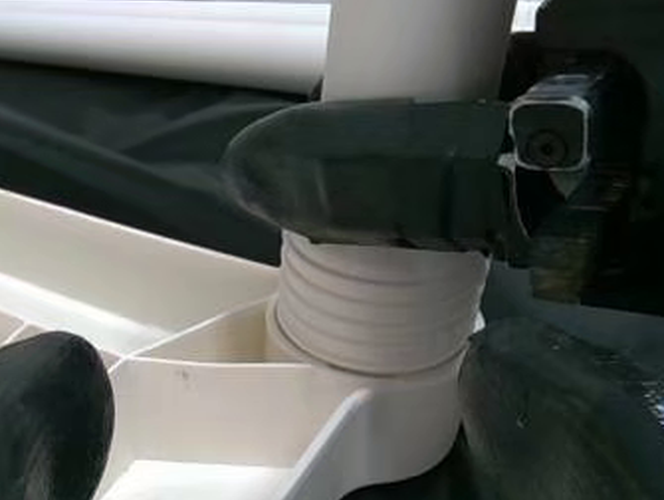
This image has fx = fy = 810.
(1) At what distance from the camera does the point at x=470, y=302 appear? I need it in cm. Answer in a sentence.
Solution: The distance from the camera to the point at x=470, y=302 is 18.6cm.
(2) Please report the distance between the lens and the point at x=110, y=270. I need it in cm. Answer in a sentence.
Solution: The point at x=110, y=270 appears at a camera distance of 23.7cm.
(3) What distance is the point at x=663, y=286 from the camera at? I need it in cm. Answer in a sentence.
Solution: The photo places the point at x=663, y=286 at a depth of 14.2cm.
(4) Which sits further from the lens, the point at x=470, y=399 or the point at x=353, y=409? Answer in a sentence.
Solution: Of the point at x=353, y=409 and the point at x=470, y=399, the camera is farther from the point at x=353, y=409.
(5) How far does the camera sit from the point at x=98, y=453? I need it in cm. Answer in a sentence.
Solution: The depth of the point at x=98, y=453 is 9.4cm.
